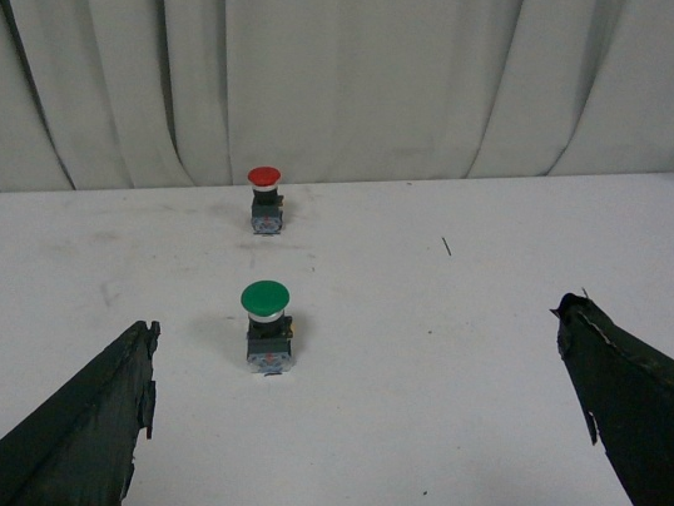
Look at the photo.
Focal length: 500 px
How far to the side of the end effector does the green-capped button lie?
Left: 3.4 centimeters.
How far in front of the end effector tip, along its axis, is the green-capped button?
22.7 centimeters.
